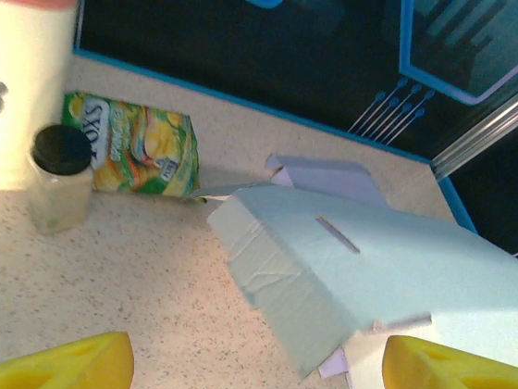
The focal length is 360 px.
(1) Which side of the image would the snack bag at column 144, row 145 move toward on its way to the small bottle, the left or the right?
(a) right
(b) left
Solution: b
(2) Is the small bottle narrow enough for the robot's fingers, which open to 2.7 centimeters?
(a) Yes
(b) No
Solution: b
(3) Would you say the snack bag at column 144, row 145 is closer to the viewer than the small bottle, or farther from the viewer?
(a) farther
(b) closer
Solution: a
